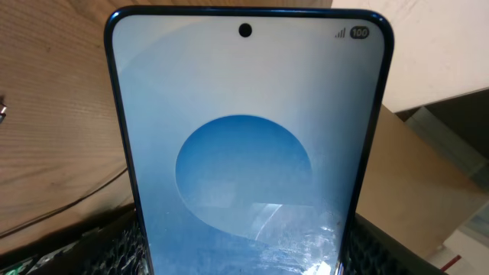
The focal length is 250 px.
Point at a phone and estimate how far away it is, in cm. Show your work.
Position in the image: (248, 85)
Endpoints: (123, 139), (370, 143)
Apparent size = √((370 − 123)² + (143 − 139)²) = 247 px
Real size ≈ 7.5 cm
Depth = focal length × real size / apparent size = 250 × 7.5 / 247 = 7.6 cm
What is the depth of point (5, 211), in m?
0.30
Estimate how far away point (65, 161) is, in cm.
30.9
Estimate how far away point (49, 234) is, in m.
0.43
